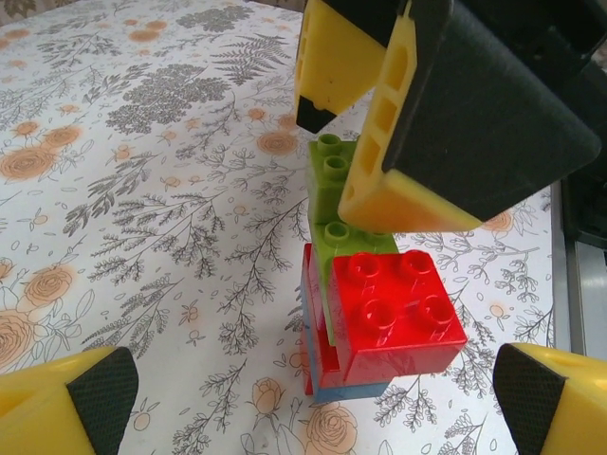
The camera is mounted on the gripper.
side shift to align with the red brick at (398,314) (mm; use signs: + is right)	24
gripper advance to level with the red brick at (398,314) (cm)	1.3
